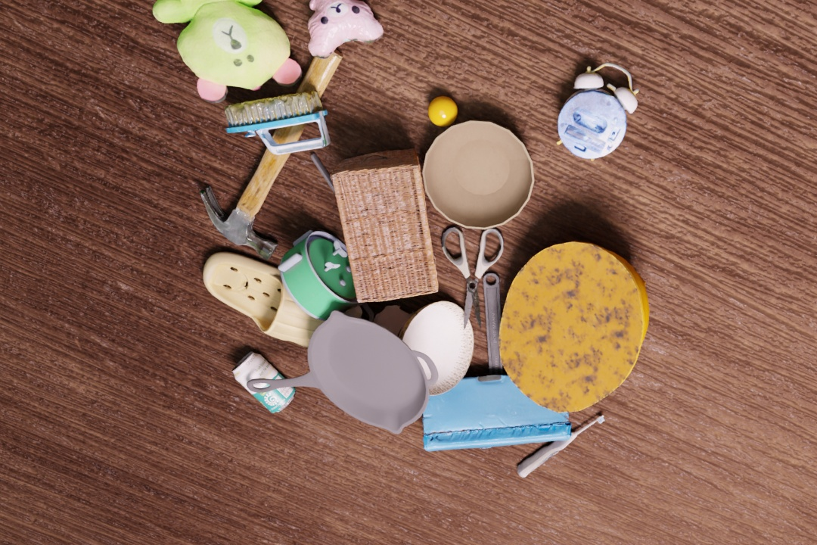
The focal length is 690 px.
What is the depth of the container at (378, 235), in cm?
96.6
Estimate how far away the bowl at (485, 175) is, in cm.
96.2
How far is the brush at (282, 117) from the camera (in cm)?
93.2
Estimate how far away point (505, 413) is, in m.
1.063
